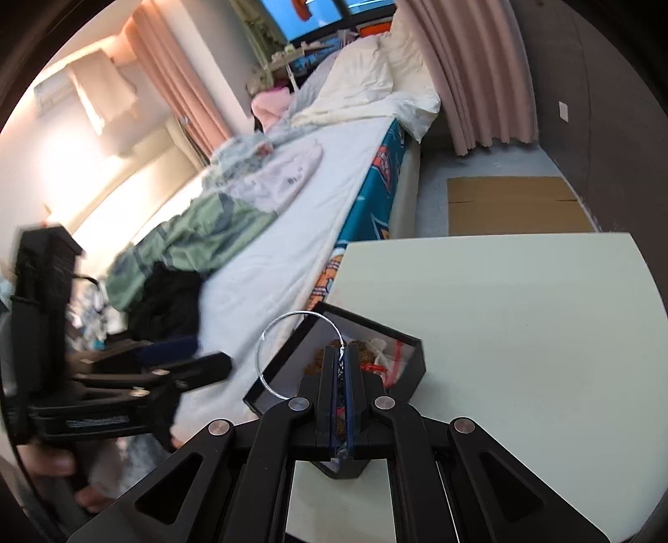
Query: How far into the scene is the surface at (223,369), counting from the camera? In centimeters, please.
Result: About 14.3 centimeters from the camera.
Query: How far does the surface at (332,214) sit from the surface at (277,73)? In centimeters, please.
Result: It's about 199.0 centimeters.
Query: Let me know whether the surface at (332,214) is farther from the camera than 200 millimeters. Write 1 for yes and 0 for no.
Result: 1
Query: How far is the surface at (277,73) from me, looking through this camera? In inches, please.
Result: 59.5 inches or so.
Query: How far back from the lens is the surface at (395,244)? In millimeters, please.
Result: About 340 millimeters.
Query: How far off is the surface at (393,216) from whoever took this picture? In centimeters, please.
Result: Its depth is about 68.7 centimeters.
